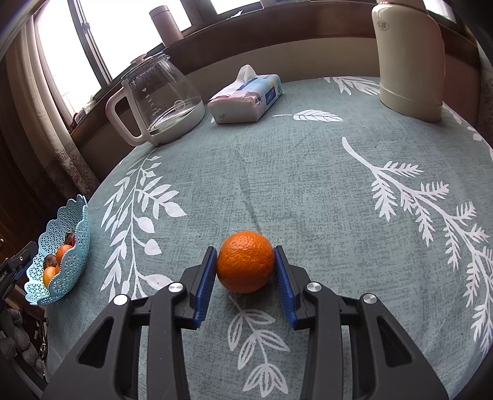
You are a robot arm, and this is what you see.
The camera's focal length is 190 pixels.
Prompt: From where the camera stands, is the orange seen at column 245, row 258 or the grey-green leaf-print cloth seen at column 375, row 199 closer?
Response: the orange

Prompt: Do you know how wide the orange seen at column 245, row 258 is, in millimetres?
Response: roughly 33 mm

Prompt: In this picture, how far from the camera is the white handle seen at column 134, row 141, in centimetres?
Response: roughly 33.7 cm

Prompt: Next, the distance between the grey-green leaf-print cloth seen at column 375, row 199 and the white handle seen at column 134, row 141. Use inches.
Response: roughly 16.5 in

